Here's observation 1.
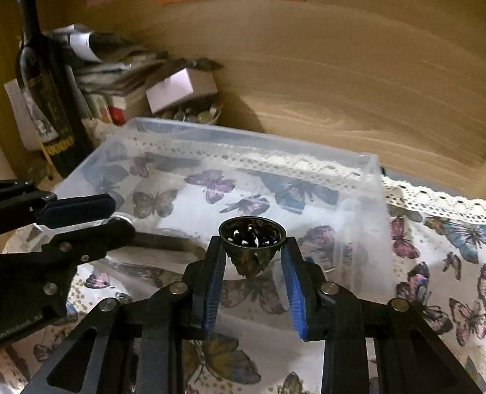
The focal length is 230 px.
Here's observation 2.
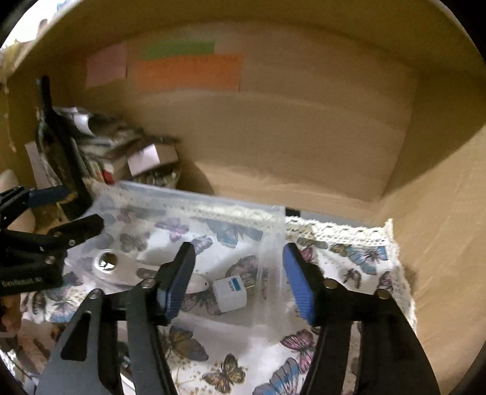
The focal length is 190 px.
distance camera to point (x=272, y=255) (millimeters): 249
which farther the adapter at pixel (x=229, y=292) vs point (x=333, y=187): point (x=333, y=187)
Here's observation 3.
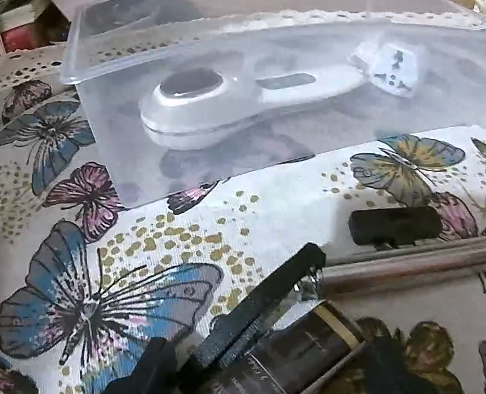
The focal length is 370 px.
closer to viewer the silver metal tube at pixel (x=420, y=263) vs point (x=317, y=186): silver metal tube at pixel (x=420, y=263)
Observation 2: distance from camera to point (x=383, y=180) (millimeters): 292
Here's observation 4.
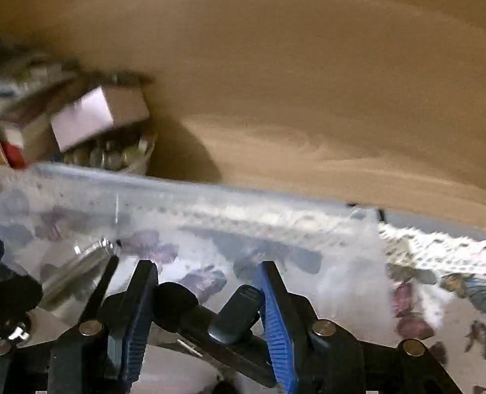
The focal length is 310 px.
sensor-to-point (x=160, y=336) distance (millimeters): 171
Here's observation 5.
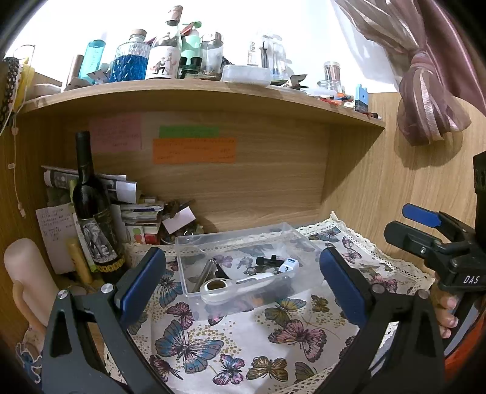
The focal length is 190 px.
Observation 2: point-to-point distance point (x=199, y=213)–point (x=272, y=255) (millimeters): 132
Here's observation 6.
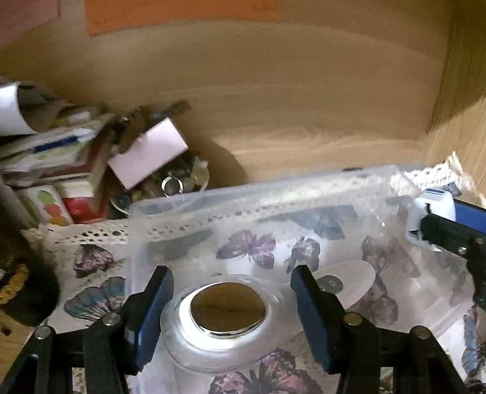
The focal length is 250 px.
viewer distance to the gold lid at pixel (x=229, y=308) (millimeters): 99
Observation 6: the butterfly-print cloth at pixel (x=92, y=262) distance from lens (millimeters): 194
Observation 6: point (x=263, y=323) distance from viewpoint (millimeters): 97
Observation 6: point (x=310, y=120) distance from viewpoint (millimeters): 308
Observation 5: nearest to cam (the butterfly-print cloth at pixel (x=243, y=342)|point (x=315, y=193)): butterfly-print cloth at pixel (x=243, y=342)
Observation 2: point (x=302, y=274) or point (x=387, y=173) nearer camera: point (x=302, y=274)
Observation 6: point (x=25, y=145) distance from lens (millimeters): 140
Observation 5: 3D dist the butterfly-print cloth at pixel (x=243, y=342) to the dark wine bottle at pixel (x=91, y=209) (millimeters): 300
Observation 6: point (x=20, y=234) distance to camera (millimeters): 148
